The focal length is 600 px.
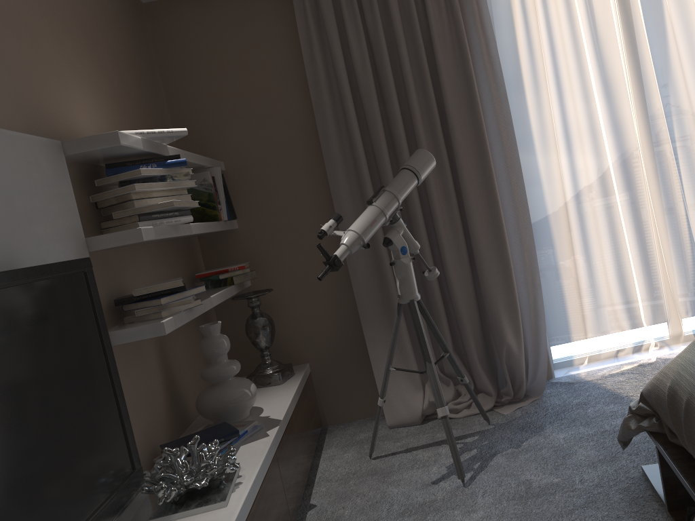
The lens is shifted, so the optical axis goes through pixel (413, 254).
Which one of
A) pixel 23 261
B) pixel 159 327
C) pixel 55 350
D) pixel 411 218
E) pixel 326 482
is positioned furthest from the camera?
pixel 411 218

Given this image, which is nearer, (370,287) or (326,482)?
(326,482)

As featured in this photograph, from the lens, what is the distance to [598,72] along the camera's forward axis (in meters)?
3.36

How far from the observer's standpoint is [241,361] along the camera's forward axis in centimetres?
339

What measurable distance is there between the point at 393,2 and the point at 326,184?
1.03 meters

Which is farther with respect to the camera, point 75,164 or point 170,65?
point 170,65

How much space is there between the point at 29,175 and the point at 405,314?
6.53 feet

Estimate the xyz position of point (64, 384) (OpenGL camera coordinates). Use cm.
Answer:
(-86, -32, -147)

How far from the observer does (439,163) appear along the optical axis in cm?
323

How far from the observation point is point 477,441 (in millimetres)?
2824

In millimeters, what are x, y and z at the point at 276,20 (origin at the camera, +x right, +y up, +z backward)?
(-744, 1276, -3257)

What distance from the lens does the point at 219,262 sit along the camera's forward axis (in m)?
3.34

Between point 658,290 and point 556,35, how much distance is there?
1.53 m

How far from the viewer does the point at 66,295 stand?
5.10ft

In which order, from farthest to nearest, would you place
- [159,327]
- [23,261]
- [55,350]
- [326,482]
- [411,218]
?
[411,218] > [326,482] > [159,327] > [23,261] > [55,350]

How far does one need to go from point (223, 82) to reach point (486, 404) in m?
2.25

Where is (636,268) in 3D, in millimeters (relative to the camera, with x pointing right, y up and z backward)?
(1295, -80, -3466)

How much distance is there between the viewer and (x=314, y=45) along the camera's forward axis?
317 centimetres

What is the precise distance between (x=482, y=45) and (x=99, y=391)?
250 centimetres

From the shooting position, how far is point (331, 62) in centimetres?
323

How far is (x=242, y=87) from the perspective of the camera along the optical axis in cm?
327

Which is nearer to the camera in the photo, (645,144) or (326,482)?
(326,482)

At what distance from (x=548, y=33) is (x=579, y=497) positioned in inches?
94.6
